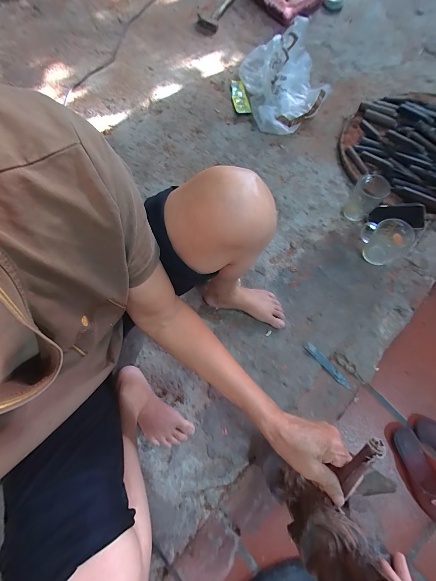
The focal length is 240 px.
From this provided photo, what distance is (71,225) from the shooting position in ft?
0.583

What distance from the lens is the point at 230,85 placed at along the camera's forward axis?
0.811m

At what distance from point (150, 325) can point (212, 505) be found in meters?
0.465

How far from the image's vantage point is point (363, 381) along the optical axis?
596 millimetres

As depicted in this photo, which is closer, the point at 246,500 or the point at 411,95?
the point at 246,500

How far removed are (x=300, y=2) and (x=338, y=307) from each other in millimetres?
949

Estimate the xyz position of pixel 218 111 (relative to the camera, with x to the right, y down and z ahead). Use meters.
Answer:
(0.001, -0.595, 0.809)

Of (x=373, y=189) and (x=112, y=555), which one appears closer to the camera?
(x=112, y=555)

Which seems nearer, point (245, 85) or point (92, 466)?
point (92, 466)

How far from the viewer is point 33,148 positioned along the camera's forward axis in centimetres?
15.0

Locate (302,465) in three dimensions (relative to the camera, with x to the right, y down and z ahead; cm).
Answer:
(10.2, 21.1, 29.3)

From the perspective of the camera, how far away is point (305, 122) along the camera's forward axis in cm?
79.0

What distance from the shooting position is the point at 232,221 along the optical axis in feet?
0.815

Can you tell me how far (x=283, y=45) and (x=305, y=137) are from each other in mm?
242

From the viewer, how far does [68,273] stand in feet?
0.625

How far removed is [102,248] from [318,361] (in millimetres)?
571

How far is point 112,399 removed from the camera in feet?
1.375

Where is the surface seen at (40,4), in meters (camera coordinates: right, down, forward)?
(-0.614, -0.986, 0.841)

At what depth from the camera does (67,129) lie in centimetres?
15.7

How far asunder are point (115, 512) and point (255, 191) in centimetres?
40.5

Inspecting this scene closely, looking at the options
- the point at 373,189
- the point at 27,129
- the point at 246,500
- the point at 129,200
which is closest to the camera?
the point at 27,129

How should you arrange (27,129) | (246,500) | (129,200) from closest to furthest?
(27,129)
(129,200)
(246,500)

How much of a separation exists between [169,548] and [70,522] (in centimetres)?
38.6
